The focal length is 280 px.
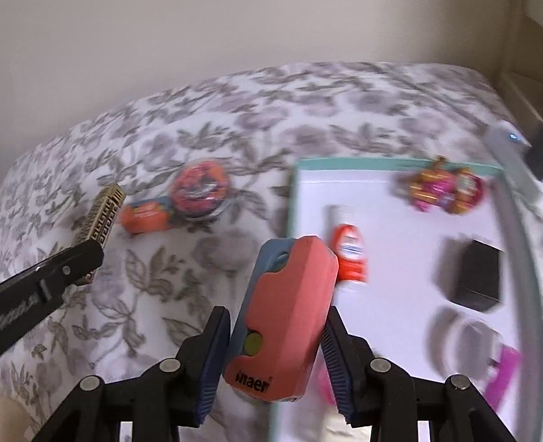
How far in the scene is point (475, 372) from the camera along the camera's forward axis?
14.5cm

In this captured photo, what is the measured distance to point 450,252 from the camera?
21.6cm

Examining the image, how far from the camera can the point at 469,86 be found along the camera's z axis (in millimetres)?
341

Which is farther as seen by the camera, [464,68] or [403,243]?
[464,68]

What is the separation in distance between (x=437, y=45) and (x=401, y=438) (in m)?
0.57

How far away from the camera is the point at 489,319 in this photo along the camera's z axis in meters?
0.17

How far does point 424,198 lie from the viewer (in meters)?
0.23

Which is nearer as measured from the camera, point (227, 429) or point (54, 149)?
point (227, 429)

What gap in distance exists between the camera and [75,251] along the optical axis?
0.432ft

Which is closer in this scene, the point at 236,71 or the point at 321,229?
the point at 321,229

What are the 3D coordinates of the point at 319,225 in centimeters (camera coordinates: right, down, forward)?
(4.5, 0.4, 25.7)

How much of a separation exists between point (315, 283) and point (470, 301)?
166mm

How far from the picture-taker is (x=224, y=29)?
395mm

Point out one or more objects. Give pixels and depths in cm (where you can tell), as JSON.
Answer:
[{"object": "coral-and-blue utility knife", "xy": [284, 319], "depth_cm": 9.8}, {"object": "teal-rimmed tray", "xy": [535, 328]}]

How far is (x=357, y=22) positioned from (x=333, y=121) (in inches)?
8.91

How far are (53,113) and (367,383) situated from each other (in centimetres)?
81.1

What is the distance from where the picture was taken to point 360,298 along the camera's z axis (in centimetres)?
21.4

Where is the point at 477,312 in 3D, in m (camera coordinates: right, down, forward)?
(0.180, 0.076, 0.182)
